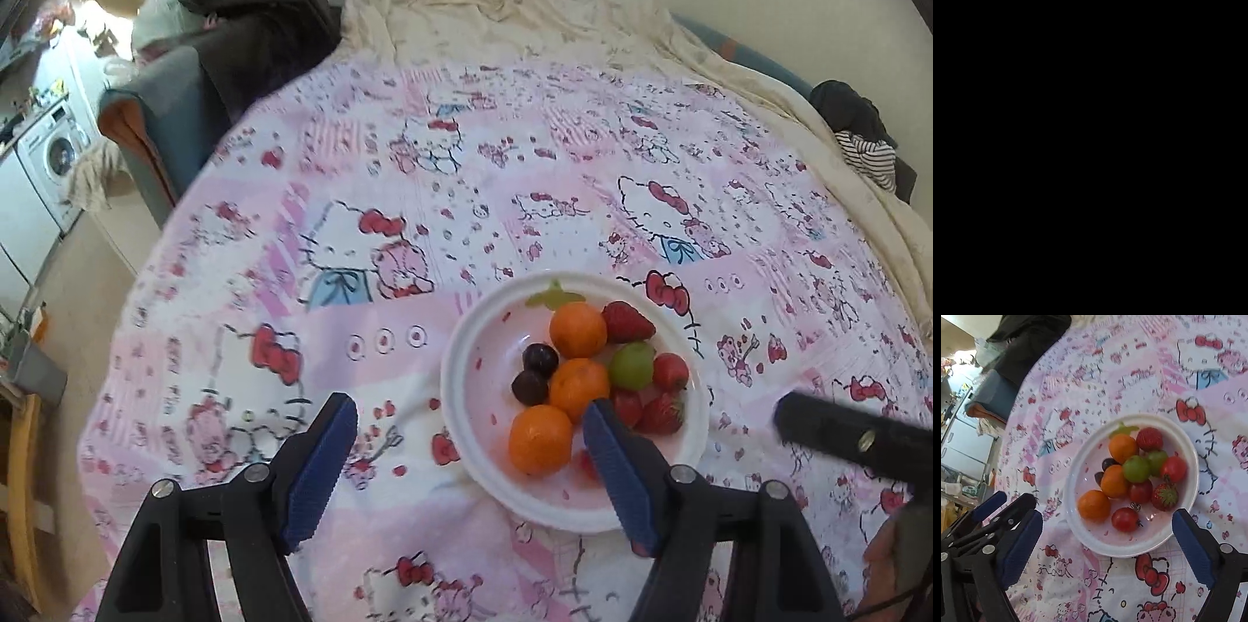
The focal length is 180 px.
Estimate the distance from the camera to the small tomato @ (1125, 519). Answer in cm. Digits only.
21.2
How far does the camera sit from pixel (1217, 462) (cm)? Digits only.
17.6
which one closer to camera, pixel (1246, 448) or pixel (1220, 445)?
pixel (1246, 448)
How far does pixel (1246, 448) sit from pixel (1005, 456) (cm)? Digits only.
50.9
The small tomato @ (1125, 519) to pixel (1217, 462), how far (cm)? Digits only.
12.7
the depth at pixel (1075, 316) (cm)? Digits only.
83.6
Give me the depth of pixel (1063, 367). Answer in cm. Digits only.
49.8
